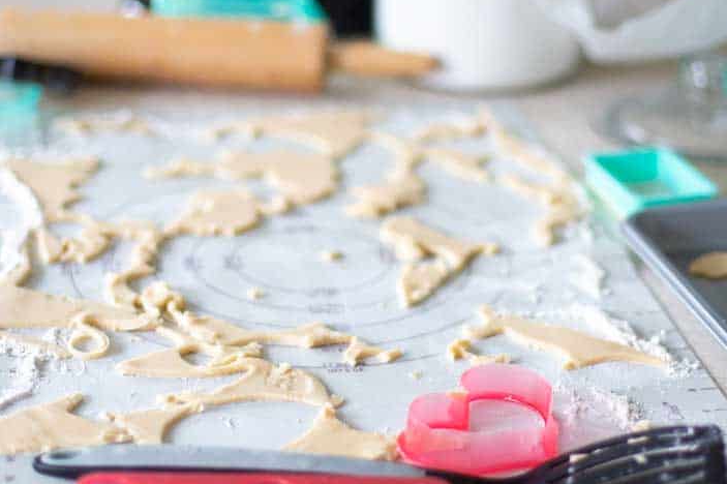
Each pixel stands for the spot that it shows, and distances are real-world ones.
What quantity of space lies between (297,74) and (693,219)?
14.3 inches

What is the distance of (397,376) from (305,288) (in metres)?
0.11

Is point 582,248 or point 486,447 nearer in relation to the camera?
point 486,447

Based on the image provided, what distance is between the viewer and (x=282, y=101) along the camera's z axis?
1032 millimetres

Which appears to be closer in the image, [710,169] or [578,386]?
[578,386]

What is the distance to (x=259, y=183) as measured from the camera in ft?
2.90

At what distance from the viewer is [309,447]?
0.58 metres

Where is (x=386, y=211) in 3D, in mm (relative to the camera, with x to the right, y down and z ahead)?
(15, -20, 838)

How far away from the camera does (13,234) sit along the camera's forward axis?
788mm

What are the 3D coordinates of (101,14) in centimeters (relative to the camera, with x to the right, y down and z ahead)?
(-20, -18, 104)

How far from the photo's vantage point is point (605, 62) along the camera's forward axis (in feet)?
3.53

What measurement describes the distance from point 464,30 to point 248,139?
0.19 m

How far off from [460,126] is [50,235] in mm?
329

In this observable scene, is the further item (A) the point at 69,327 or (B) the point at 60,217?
(B) the point at 60,217

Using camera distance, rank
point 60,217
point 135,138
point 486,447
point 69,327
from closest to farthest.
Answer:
point 486,447 → point 69,327 → point 60,217 → point 135,138

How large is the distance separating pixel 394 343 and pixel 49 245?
23 cm

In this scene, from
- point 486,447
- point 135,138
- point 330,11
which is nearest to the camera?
point 486,447

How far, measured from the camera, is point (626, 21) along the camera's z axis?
41.4 inches

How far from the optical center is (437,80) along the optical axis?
1.04m

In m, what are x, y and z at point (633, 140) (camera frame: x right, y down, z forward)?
(0.20, -0.07, 0.95)

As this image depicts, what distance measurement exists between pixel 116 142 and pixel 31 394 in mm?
356

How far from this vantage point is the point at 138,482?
0.53 metres

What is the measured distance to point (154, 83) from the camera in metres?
1.06
